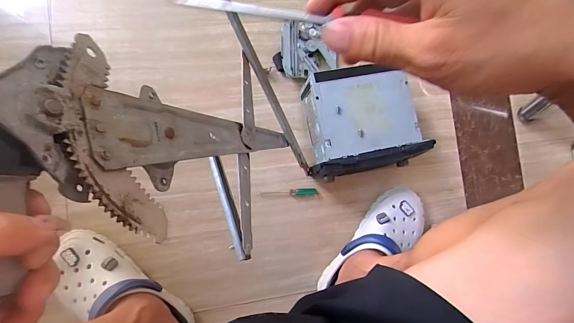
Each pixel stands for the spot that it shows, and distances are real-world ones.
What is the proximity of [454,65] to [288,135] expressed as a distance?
427 millimetres

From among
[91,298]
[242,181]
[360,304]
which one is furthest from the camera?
[91,298]

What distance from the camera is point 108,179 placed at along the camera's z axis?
0.775 ft

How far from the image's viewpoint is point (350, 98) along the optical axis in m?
0.538

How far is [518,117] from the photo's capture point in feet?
2.120

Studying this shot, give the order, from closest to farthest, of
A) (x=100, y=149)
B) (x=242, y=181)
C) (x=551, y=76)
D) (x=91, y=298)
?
(x=551, y=76)
(x=100, y=149)
(x=242, y=181)
(x=91, y=298)

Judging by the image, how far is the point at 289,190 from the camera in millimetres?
621

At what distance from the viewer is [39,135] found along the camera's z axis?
19.9 centimetres

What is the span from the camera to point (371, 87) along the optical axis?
542mm

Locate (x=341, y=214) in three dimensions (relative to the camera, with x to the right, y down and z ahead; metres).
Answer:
(0.111, 0.108, 0.638)

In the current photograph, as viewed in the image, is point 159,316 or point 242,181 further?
point 159,316

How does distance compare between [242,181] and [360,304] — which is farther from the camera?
[242,181]

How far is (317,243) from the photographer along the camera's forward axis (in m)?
0.634

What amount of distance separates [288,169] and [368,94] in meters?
0.205

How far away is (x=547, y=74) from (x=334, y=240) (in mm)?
530

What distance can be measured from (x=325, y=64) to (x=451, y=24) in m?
0.502

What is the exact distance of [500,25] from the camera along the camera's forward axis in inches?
5.78

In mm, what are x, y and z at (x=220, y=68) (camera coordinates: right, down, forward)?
(-131, -183, 618)

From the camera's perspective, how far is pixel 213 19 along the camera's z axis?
0.613m

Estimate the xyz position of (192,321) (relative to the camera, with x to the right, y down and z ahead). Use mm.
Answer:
(-169, 287, 567)

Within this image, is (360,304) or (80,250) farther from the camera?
(80,250)

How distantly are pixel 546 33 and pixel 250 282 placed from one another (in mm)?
574

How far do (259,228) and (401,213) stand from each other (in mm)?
271
